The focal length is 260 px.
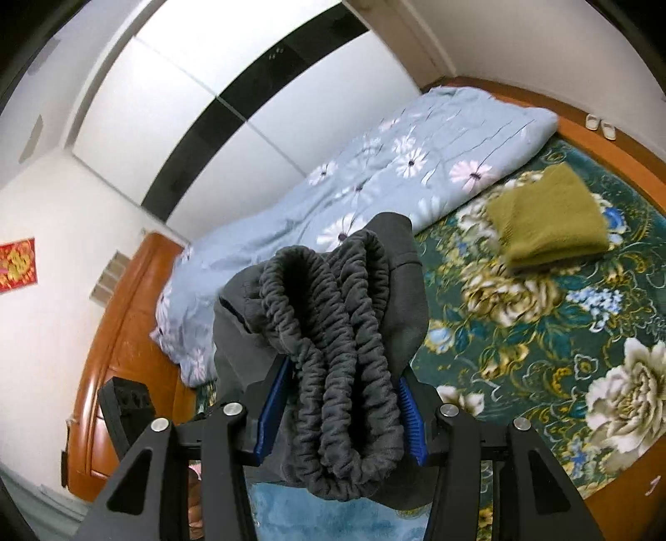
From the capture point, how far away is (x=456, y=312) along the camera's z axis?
53.7cm

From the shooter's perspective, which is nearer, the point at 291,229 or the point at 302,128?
the point at 291,229

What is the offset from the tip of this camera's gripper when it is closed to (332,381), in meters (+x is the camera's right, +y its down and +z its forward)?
(-0.002, -0.001, -0.035)

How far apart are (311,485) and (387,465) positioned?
0.106 feet

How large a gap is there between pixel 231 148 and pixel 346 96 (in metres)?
0.880

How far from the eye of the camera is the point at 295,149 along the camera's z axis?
160.7 cm

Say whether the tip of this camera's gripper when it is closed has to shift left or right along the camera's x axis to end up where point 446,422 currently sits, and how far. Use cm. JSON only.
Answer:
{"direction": "right", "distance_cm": 3.5}

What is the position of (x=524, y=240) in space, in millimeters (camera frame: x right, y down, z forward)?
(386, -101, 411)

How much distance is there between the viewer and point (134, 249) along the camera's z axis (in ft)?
4.826

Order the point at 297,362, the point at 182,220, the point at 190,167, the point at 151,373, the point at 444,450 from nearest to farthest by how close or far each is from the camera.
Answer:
the point at 444,450 < the point at 297,362 < the point at 151,373 < the point at 190,167 < the point at 182,220

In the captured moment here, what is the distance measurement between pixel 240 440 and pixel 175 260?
73.40 inches

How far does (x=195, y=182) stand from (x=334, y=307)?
2038 millimetres

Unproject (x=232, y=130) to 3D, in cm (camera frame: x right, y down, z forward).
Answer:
(-71.4, -109.8, 141.6)

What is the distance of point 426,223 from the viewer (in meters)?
0.694

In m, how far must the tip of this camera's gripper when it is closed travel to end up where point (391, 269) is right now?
0.055

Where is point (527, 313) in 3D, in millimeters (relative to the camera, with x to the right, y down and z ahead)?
(393, 50, 415)

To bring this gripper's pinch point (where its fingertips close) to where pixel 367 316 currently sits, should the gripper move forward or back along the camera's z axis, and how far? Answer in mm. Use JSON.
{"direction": "back", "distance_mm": 23}

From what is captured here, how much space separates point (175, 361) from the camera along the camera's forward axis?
1.133 metres

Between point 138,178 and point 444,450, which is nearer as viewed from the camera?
point 444,450

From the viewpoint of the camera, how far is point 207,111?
126.4 cm

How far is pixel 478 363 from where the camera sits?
44.5cm

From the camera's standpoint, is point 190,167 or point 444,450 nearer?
point 444,450

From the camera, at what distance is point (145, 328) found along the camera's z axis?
3.676 feet

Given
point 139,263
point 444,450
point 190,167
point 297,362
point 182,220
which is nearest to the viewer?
point 444,450

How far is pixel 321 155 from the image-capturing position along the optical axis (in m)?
1.667

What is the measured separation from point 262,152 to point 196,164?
1.685 ft

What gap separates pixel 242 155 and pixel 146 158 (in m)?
0.801
